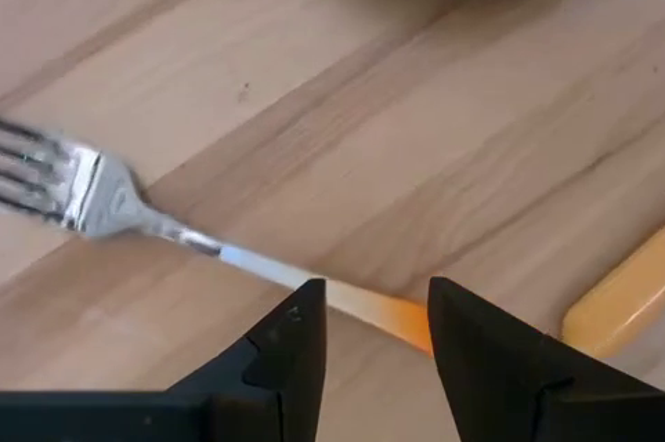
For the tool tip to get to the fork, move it 10.8 centimeters to the left, 2.4 centimeters up and 3.9 centimeters forward.
